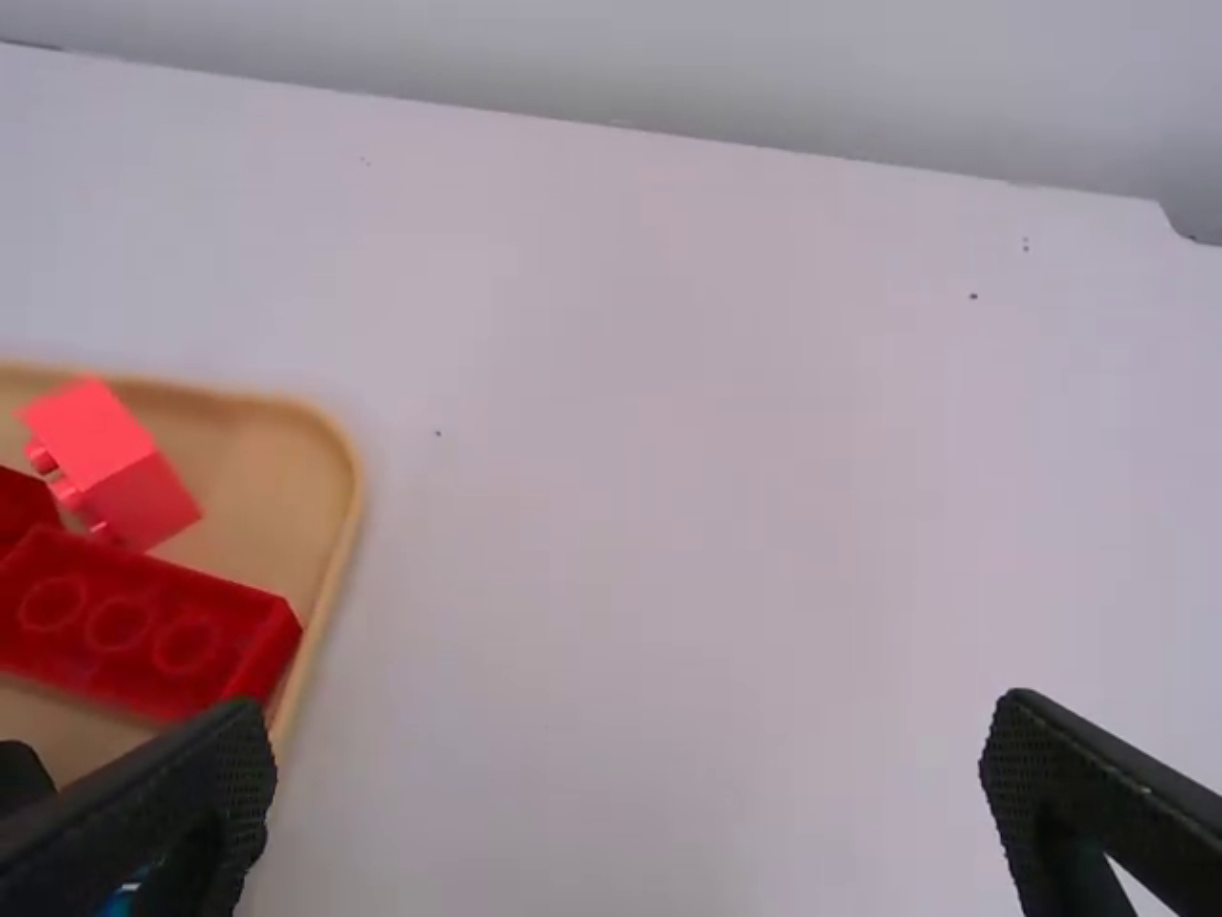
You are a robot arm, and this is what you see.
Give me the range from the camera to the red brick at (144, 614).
Somewhere near 0.166 m.
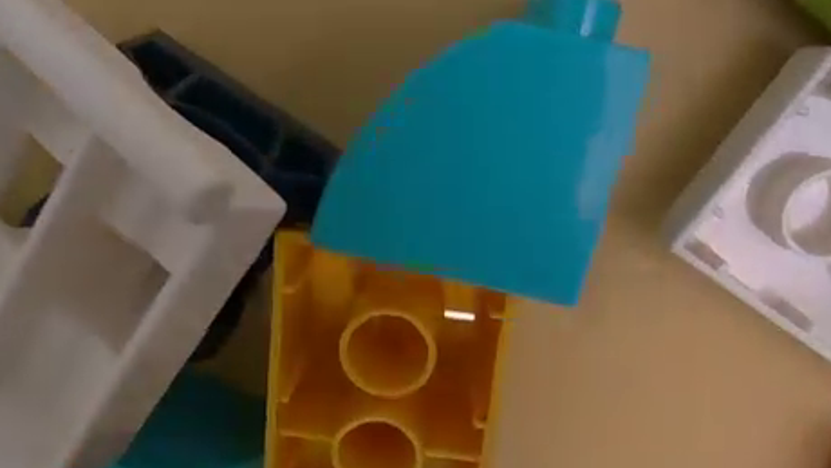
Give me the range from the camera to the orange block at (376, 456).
Somewhere near 0.105 m.
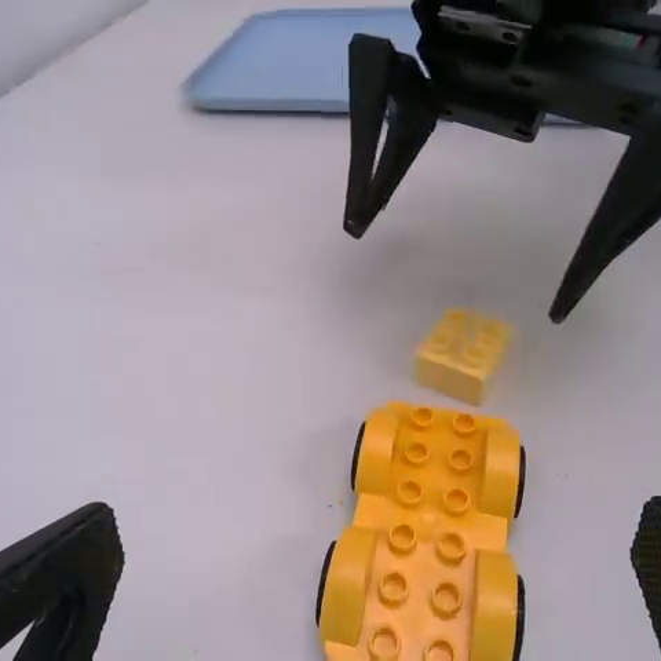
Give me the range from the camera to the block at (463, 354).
Somewhere near 0.237 m.
